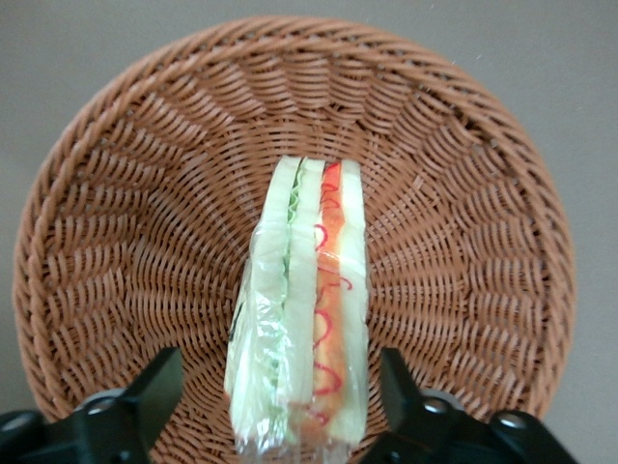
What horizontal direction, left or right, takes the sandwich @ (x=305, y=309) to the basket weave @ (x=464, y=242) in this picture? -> right
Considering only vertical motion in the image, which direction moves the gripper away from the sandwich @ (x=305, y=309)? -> down
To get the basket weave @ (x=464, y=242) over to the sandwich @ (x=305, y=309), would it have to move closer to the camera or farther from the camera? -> closer
